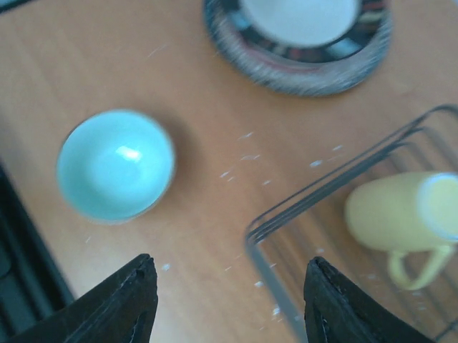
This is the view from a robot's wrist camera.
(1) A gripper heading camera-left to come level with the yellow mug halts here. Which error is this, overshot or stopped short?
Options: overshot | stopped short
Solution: overshot
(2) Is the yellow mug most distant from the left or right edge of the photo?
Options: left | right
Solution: left
